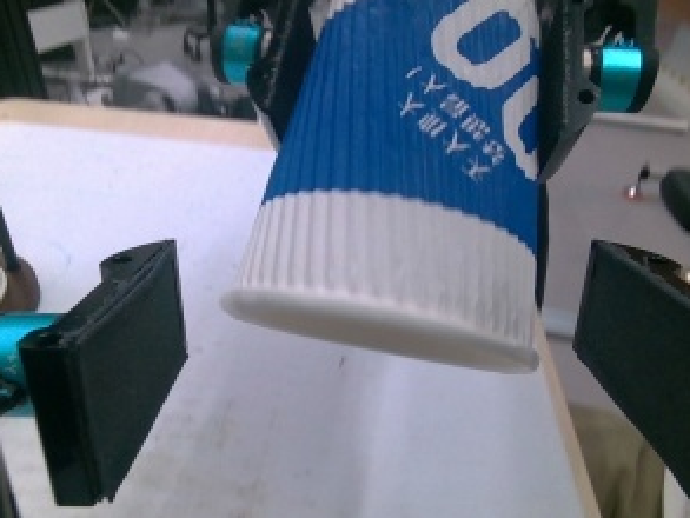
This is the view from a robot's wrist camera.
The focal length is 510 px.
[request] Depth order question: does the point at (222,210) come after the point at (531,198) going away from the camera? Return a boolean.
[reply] true
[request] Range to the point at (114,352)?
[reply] The point at (114,352) sits about 7.3 centimeters away.
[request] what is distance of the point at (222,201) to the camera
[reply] Maybe 41.8 centimeters.
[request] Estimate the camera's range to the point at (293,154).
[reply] Roughly 10.6 centimeters from the viewpoint.
